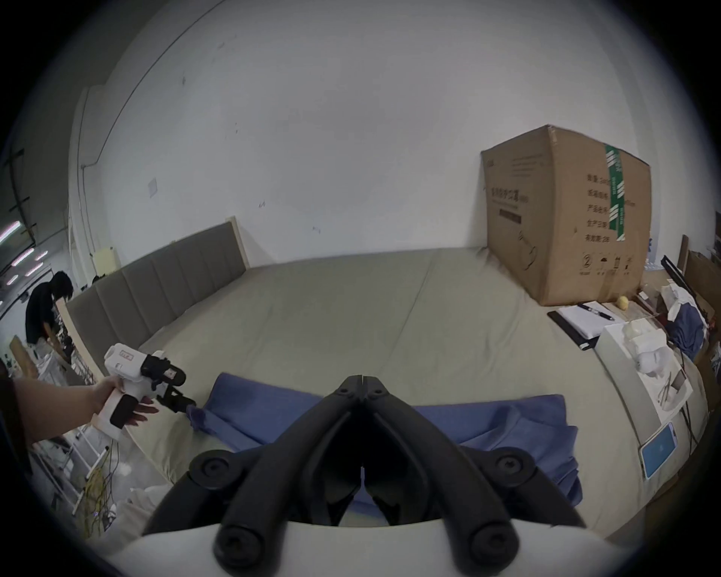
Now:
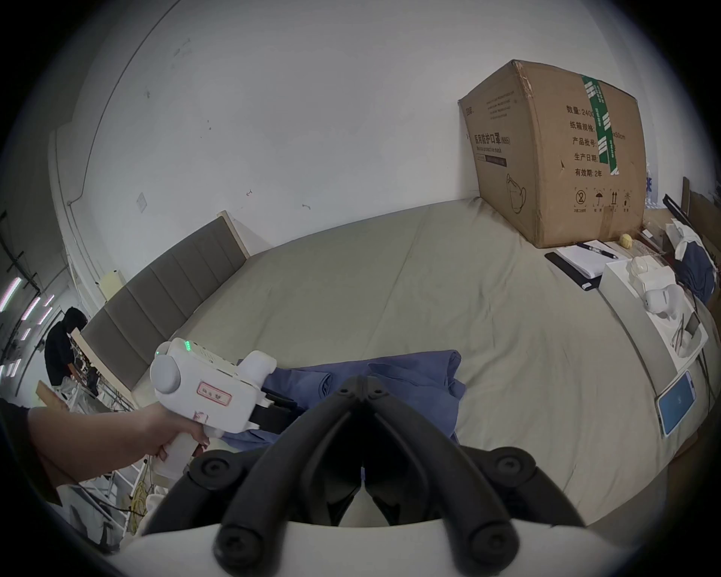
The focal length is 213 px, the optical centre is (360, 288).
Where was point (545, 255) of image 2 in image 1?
[548, 313]
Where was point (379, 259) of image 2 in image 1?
[387, 297]
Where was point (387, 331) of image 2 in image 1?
[395, 373]
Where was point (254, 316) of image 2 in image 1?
[251, 333]
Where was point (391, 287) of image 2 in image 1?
[399, 328]
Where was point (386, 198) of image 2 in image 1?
[397, 236]
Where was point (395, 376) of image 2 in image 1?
hidden
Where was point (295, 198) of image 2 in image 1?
[307, 219]
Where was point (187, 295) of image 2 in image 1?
[181, 293]
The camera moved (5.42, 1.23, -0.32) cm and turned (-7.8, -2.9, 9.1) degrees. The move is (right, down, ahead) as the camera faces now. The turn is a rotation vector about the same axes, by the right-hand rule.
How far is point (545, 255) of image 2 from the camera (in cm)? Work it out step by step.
Match in image 1: (548, 313)
Lens distortion: too large to triangulate
Depth by eye: about 40.9 cm
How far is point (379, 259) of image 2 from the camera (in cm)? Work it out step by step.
Match in image 1: (387, 297)
Lens distortion: small
With the camera's turn undone = (387, 297) rotated by (7.8, 2.9, -9.1) degrees = (397, 263)
Disparity in x = 397 - 379 = 18 px
Pixels from centre = 397 - 360 = 37 px
Depth = (focal length * move right - pixels from centre * move ahead) / disparity = (213 * 5.42 - 37 * (-0.32)) / 18 = (1154.46 - (-11.84)) / 18 = 1166.3 / 18 = 64.8 cm
